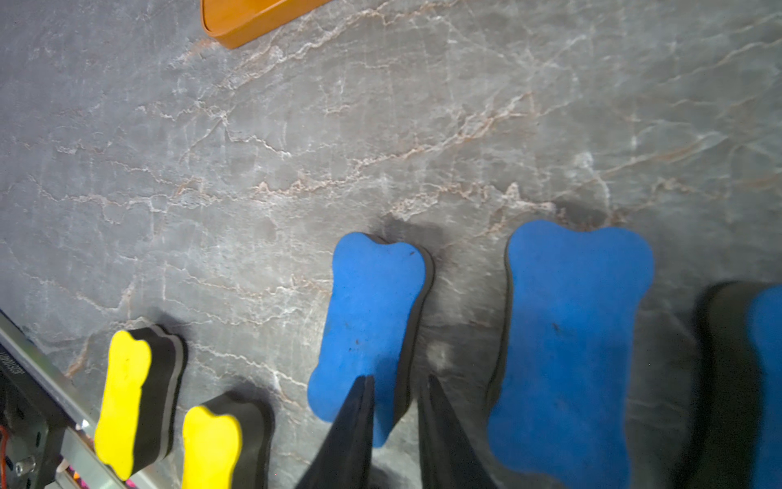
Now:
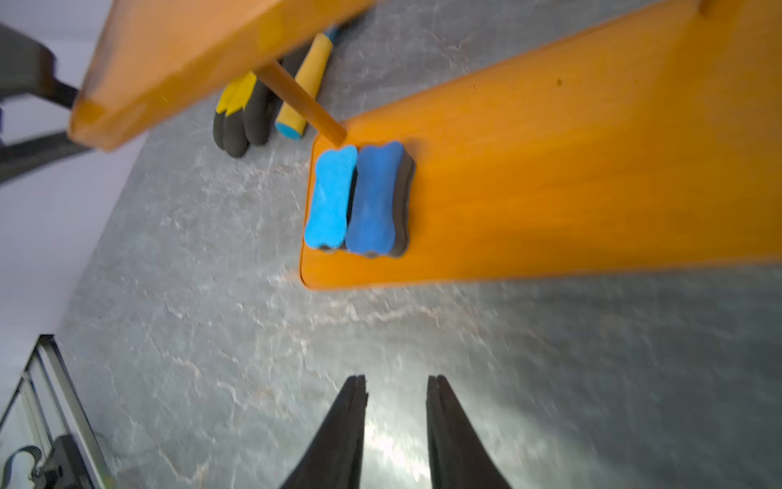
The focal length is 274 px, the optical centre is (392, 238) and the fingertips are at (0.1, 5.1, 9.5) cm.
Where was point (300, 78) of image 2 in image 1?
out of view
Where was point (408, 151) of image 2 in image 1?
out of view
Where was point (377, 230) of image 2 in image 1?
out of view
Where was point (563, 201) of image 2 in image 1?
out of view
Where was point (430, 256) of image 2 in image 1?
out of view
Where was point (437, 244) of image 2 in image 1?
out of view
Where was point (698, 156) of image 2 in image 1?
out of view
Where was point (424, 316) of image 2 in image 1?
[366, 20]
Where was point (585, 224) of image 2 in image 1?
out of view
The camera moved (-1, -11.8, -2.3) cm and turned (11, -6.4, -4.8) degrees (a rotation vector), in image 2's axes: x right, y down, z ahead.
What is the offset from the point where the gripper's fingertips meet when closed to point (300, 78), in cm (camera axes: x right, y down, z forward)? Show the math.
Same point in image 1: out of view, so can't triangulate
Estimated depth: about 26.1 cm
Right of the camera: about -8.8 cm
Down from the camera: about -14.2 cm
Offset = (right, down, depth) - fingertips = (-8.8, -14.2, 26.1) - (0.1, 5.1, 9.5) = (-8.9, -19.3, 16.6) cm
If I closed now, would that point be between the fingertips? no
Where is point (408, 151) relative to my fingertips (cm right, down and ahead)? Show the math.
Same point in image 1: out of view, so can't triangulate
Estimated depth: about 20.3 cm
Right of the camera: about 1.2 cm
Down from the camera: about -5.9 cm
Offset = (right, down, depth) - fingertips = (1.2, -5.9, 20.3) - (0.1, 5.1, 9.5) = (1.1, -11.0, 10.8) cm
If I closed now, would that point be between the fingertips? no
